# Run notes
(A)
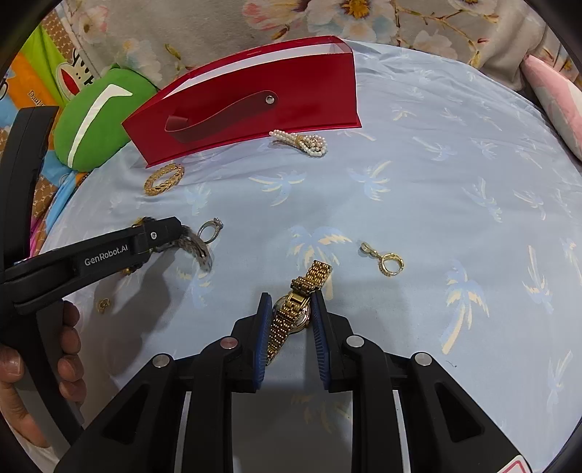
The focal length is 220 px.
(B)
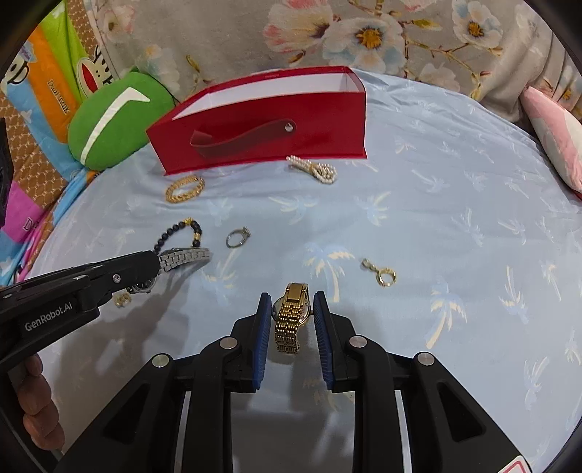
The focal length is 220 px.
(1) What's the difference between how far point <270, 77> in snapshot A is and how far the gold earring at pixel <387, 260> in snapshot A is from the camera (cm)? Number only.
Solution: 5.6
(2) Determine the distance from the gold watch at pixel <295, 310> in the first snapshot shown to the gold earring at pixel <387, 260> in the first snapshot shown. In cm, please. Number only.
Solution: 6.5
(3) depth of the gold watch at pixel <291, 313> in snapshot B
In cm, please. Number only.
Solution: 11.7
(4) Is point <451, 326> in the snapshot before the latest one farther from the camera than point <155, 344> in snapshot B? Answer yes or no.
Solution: No.
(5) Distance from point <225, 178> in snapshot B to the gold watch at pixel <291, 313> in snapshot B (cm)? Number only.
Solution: 23.1
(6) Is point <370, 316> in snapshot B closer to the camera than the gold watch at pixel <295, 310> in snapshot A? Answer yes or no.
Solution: No.
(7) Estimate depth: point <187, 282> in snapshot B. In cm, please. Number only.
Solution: 18.5
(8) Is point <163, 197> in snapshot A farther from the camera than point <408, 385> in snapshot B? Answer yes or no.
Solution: Yes.
